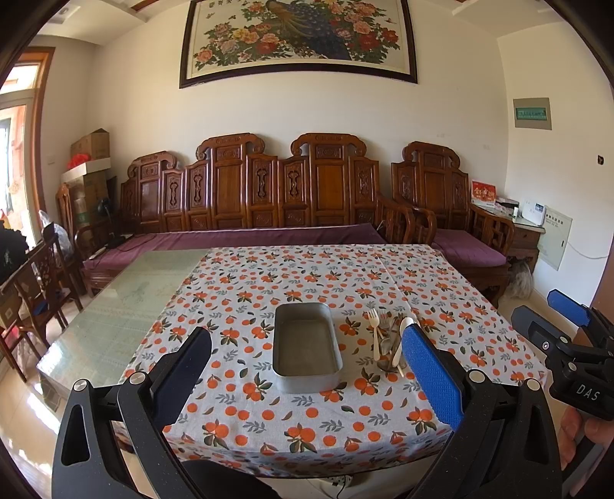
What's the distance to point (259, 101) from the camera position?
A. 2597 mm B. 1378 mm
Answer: B.
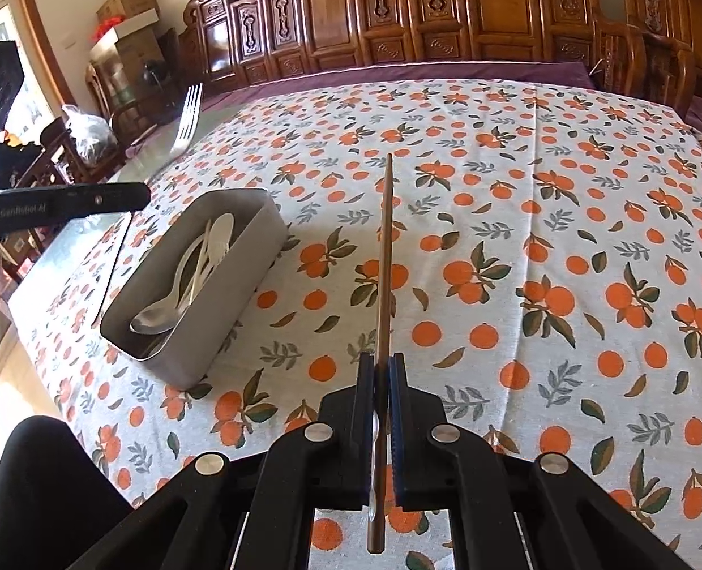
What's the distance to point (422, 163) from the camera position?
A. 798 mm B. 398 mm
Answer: B.
